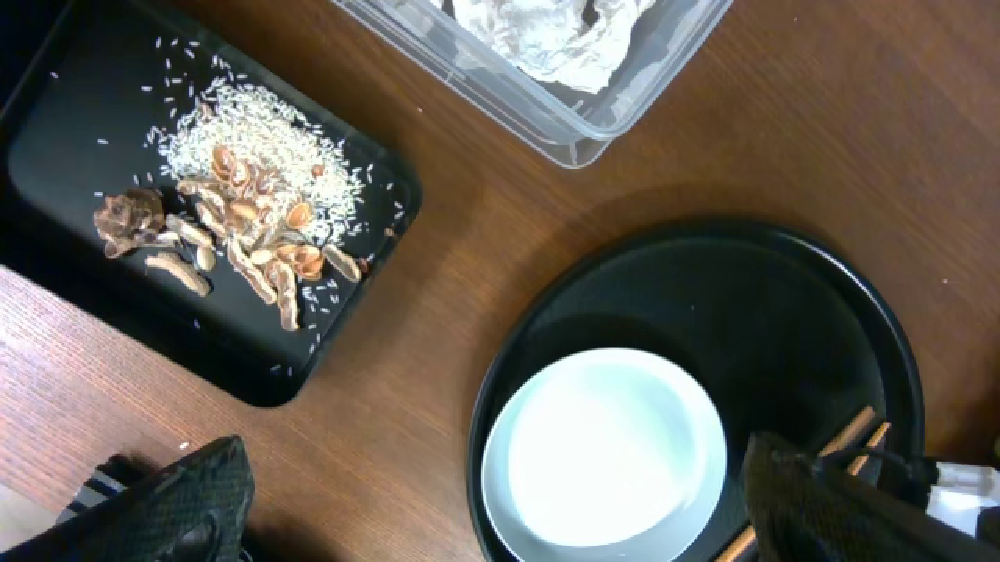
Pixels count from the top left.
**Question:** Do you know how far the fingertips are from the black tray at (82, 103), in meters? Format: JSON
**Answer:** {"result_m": 0.389}

